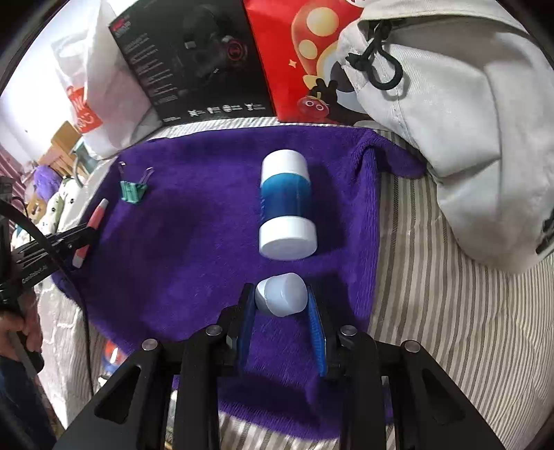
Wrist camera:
### Please tell me whether pixel (327, 256) or pixel (202, 335) is farther from the camera. Answer in JSON.
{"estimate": "pixel (327, 256)"}

### Estimate the camera's range to pixel (250, 306). In cm, please. Answer in JSON.
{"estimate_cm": 9.8}

### Please tell me whether pixel (415, 338) or pixel (359, 178) is farther from the camera. Answer in JSON.
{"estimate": "pixel (359, 178)"}

### So is pixel (282, 360) further from the camera than 6.1 centimeters, would you say? Answer in JSON.
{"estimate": true}

### Tell me the distance from the camera to pixel (239, 270). In cm, please. Answer in JSON.
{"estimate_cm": 15.3}

### Pixel (282, 360) and pixel (202, 335): distance (cm)? Answer in JSON.
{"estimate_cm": 6.9}

